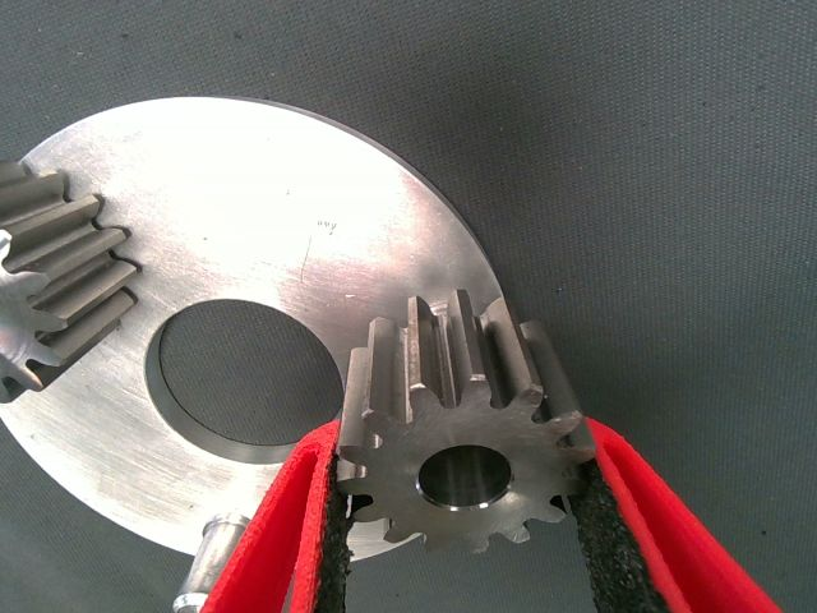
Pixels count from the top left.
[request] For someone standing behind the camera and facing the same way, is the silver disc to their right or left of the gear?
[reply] left
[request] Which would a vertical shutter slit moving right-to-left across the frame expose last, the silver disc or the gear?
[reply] the silver disc
